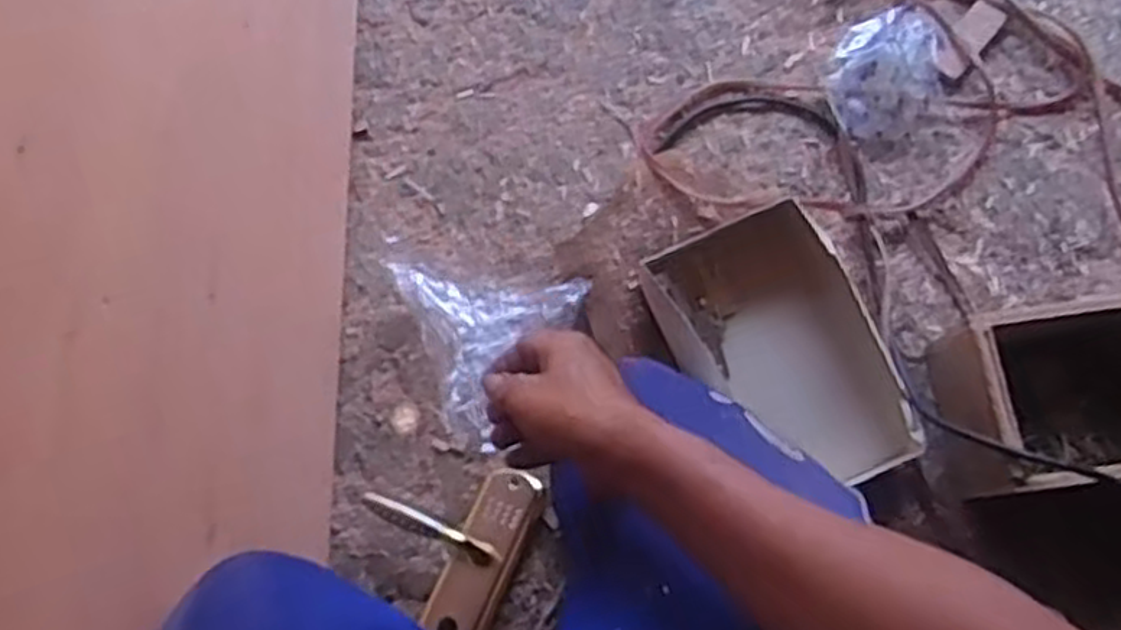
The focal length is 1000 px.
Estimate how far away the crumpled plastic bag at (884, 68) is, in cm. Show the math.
Edges: (886, 9), (886, 147)
Physical span ≈ 11.6 cm
Span in the image = 147 − 9 = 138 px
Depth = focal length × physical span / span in the image = 1000 × 11.6 / 138 = 84.1 cm
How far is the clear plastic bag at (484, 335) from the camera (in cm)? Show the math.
Edges: (391, 283), (588, 283)
Physical span ≈ 15.0 cm
Span in the image = 588 − 391 = 197 px
Depth = focal length × physical span / span in the image = 1000 × 15.0 / 197 = 76.1 cm
